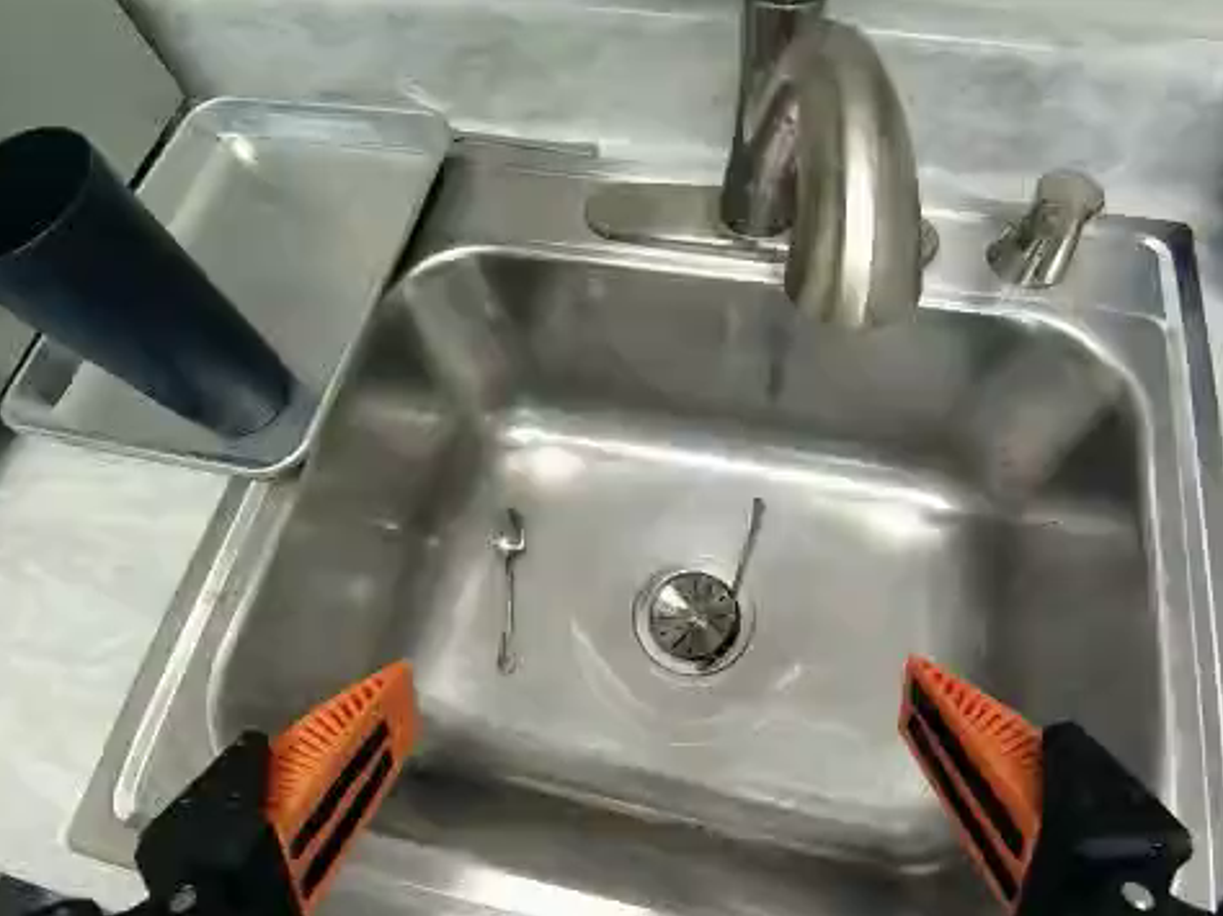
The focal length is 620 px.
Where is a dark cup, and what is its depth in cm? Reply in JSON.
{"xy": [127, 287], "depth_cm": 29.8}
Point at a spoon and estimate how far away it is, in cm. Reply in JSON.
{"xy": [509, 543], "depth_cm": 59.3}
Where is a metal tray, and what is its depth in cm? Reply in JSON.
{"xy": [365, 161], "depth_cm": 50.4}
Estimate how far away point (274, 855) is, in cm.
11.6
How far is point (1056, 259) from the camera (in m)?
0.41
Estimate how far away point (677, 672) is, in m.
0.56
